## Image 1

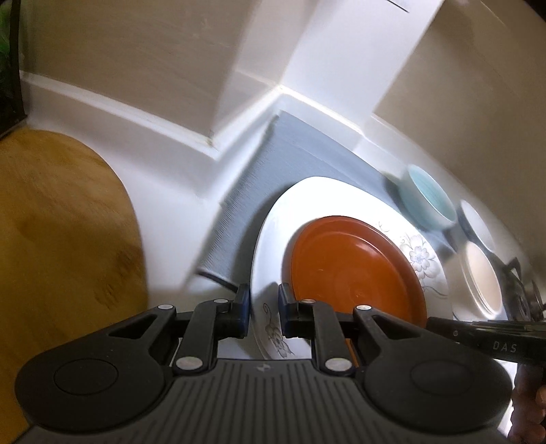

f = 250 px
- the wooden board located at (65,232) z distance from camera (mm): 141
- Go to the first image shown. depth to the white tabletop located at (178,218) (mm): 206
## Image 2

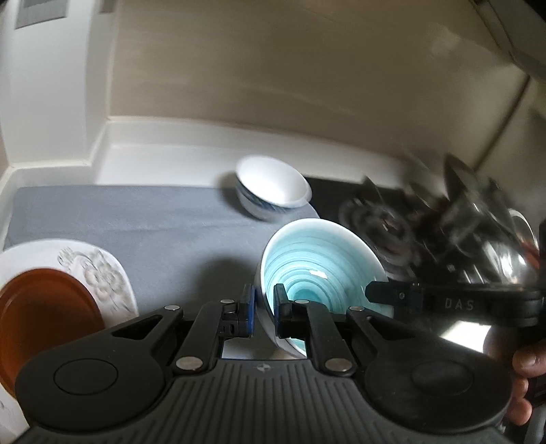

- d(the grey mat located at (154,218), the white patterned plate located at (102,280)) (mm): 129
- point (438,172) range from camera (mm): 884
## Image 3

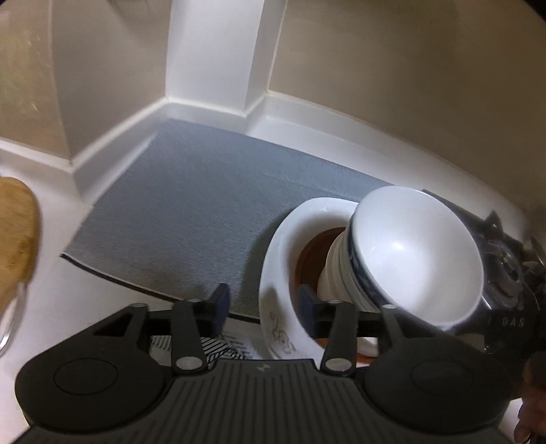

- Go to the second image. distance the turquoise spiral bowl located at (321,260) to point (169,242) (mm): 201
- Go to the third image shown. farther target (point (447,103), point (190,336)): point (447,103)
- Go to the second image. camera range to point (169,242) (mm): 314
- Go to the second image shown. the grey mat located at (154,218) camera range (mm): 327
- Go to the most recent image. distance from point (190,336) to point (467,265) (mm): 192
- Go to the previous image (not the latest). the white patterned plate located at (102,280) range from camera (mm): 216
